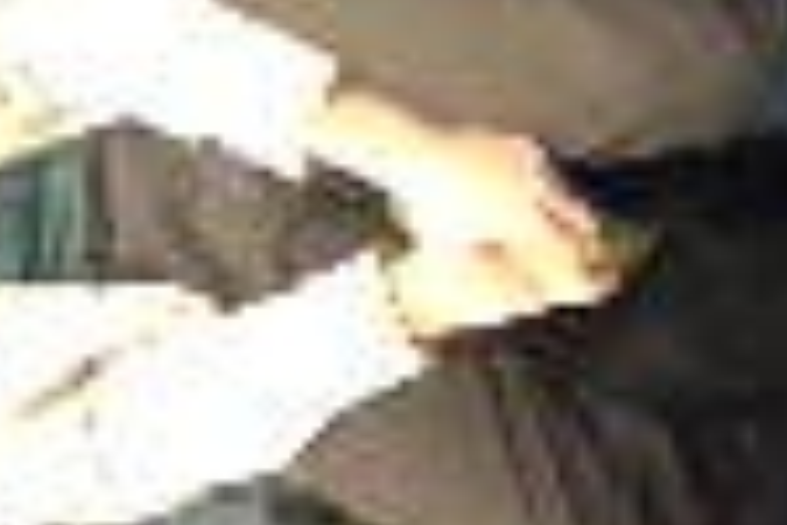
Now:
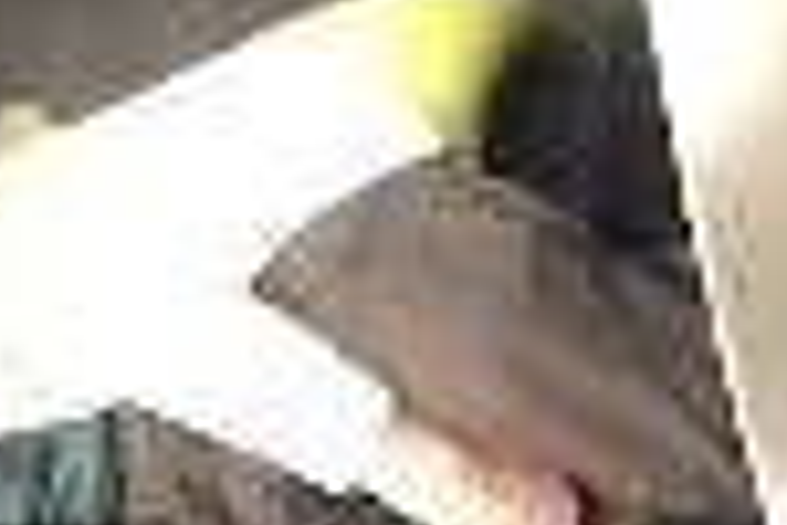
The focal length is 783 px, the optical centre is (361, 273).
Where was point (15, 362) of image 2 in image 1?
[4, 92]
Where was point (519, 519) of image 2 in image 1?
[481, 167]
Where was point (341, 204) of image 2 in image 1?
out of view
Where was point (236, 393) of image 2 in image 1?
[196, 70]
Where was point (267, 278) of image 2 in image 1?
out of view
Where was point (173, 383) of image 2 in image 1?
[141, 73]
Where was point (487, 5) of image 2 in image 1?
out of view
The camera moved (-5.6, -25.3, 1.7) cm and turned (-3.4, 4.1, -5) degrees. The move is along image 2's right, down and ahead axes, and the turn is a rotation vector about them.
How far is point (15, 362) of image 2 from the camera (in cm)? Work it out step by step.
In image 1: (4, 92)
Lens distortion: too large to triangulate
Depth: about 47.6 cm
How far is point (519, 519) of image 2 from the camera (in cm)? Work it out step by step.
In image 1: (481, 167)
Lens distortion: too large to triangulate
Depth: about 48.8 cm
